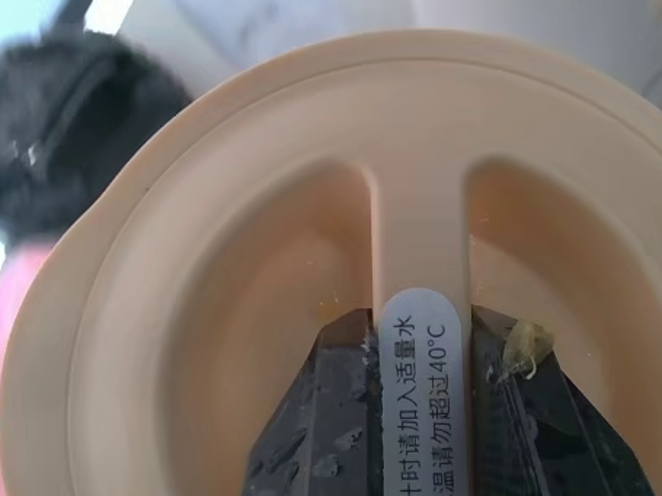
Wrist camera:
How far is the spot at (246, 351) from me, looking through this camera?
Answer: Estimated at 0.115 m.
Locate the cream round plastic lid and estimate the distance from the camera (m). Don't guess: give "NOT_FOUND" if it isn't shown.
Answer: (594, 223), 0.100 m
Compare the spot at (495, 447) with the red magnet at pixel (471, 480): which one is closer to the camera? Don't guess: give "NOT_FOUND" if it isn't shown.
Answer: NOT_FOUND
